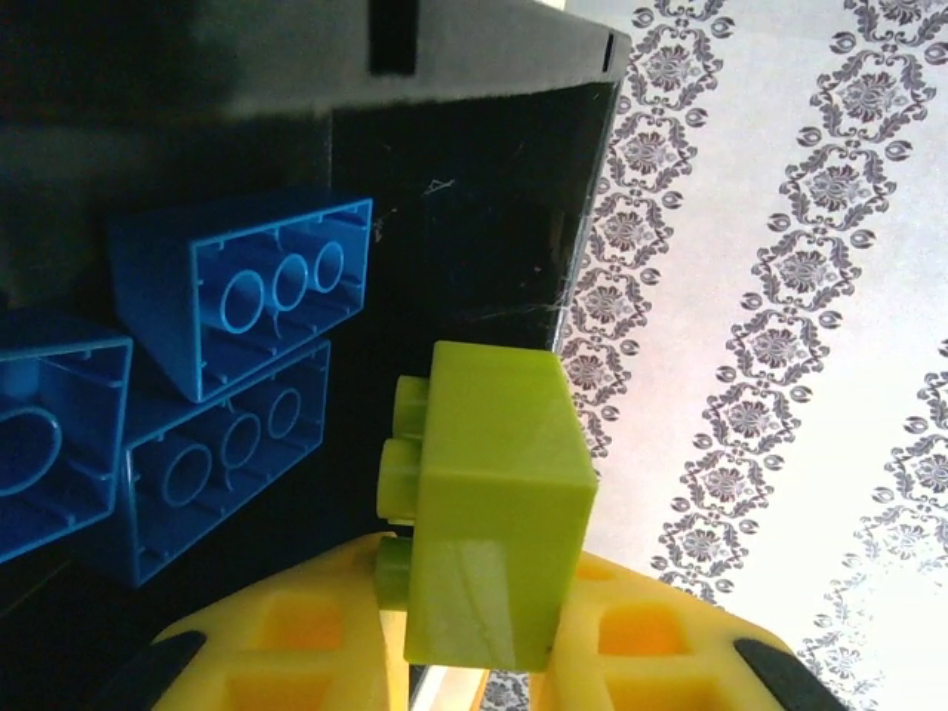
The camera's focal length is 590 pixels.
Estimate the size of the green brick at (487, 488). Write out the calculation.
True size ≈ 4.5 cm
Edges: (472, 667), (499, 347)
Size in pixels = √((499 − 472)² + (667 − 347)²) = 321 px
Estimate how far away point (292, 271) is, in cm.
13.3
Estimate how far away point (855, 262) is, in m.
0.412
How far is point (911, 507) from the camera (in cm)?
43.5
